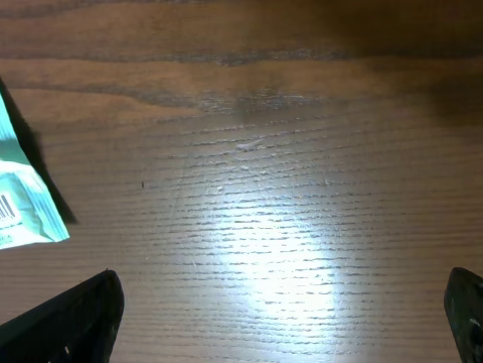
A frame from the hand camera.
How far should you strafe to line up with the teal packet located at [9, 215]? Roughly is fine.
14 centimeters left

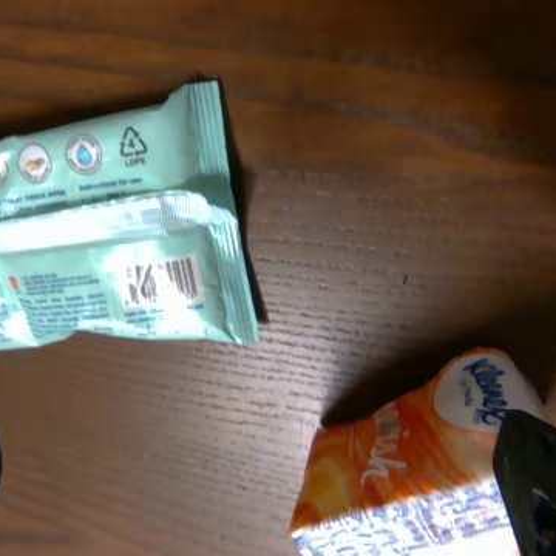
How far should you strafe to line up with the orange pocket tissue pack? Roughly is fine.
4 centimeters right

